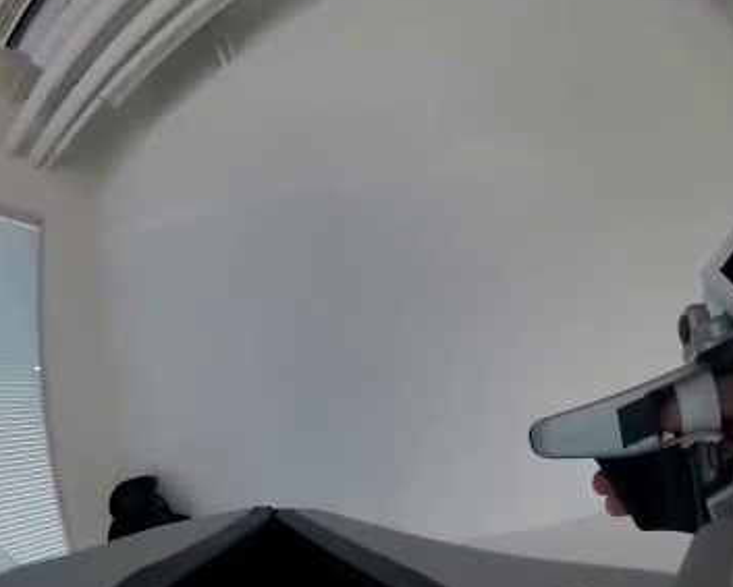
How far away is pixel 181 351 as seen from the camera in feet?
2.973

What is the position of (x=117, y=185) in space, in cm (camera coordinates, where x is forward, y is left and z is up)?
(122.9, 117.1, 60.7)

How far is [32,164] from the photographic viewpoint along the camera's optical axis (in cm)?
98.0

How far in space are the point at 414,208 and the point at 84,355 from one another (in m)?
1.376

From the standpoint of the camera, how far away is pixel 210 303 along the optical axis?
91.1 centimetres

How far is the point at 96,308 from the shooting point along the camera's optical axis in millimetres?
1107

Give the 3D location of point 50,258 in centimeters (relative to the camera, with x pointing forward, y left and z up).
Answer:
(96.1, 136.8, 24.1)

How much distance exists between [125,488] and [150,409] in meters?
0.310

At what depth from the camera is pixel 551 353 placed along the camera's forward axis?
0.669 m

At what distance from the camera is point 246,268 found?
2.967ft

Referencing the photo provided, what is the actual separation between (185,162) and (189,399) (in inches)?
36.62

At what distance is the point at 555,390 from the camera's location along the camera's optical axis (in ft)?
2.133

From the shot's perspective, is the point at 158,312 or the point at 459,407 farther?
the point at 158,312

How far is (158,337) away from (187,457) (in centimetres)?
45.4

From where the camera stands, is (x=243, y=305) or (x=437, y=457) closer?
(x=437, y=457)

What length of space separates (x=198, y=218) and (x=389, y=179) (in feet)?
2.158

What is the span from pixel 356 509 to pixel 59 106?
6.413 feet

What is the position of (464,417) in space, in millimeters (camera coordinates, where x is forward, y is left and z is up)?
(679, -227, -265)

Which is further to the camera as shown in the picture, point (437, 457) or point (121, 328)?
point (121, 328)

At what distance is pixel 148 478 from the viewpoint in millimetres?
725

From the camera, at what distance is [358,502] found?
67.8 centimetres
